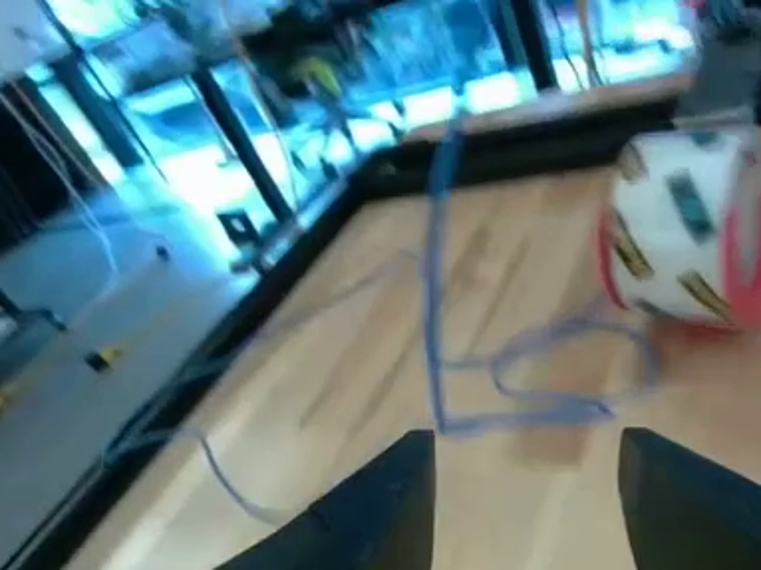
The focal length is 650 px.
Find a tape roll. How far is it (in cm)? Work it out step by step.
Position in the image: (700, 223)
Edges: (678, 316), (723, 129)
Apparent size = sqrt((723 - 678)**2 + (316 - 129)**2) = 192 px
Real size ~ 7.9 cm
Depth = focal length * real size / apparent size = 650 * 7.9 / 192 = 26.7 cm
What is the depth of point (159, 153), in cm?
394.1
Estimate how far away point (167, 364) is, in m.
2.28
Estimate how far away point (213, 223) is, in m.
3.29
